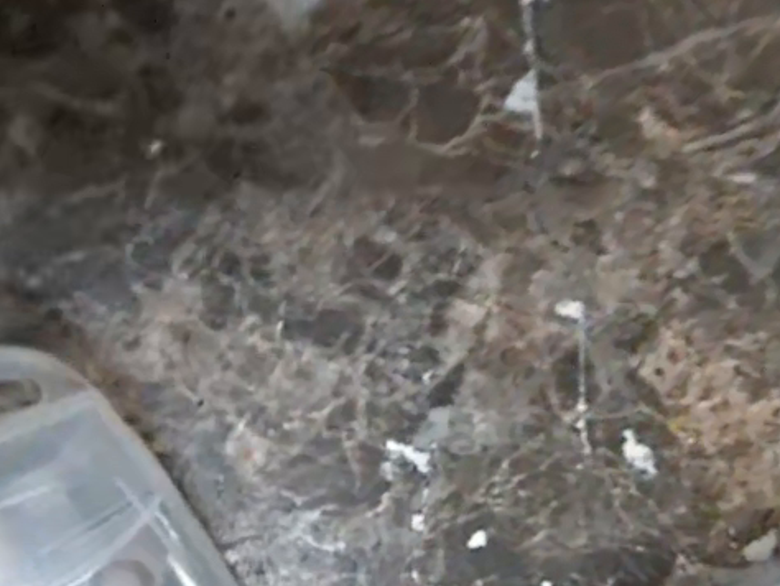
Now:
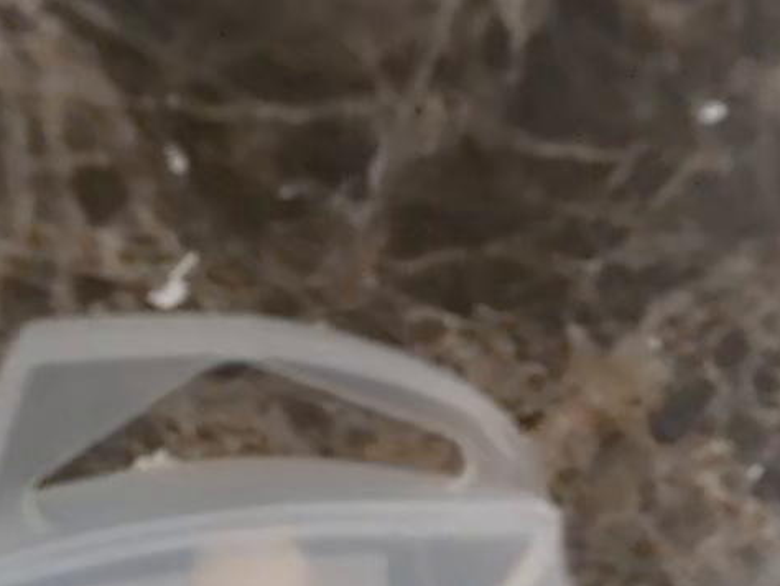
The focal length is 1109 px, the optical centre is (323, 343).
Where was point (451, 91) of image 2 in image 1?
[7, 188]
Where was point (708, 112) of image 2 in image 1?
[153, 148]
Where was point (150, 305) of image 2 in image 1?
out of view
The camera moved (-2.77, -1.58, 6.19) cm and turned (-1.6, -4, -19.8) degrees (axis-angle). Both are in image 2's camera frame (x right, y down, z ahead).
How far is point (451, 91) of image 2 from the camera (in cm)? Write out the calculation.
In image 1: (7, 188)
Lens distortion: small, but non-square pixels can throw off triangulation
Depth by eye ≈ 7.0 cm
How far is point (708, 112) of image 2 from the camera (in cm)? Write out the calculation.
In image 1: (153, 148)
Lens distortion: small, but non-square pixels can throw off triangulation
Depth by eye ≈ 7.4 cm
